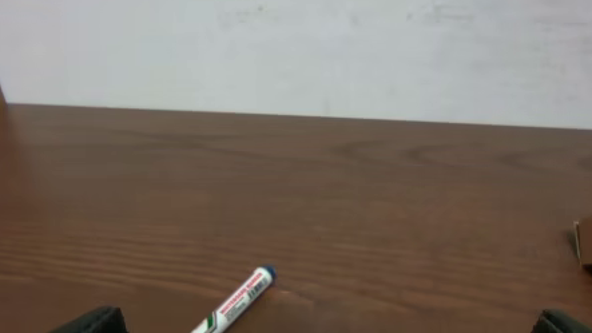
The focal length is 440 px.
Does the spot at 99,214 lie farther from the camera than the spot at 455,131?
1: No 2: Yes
1

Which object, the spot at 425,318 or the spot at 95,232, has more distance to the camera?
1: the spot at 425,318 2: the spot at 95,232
2

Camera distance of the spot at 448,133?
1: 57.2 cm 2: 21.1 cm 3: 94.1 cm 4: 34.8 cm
1

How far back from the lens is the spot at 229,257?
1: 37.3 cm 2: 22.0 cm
1

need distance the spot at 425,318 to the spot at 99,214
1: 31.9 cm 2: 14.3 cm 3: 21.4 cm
1

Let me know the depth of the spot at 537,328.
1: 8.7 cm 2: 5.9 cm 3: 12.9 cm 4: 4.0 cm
1

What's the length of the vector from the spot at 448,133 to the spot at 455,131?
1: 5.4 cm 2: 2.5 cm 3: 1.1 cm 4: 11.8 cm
3

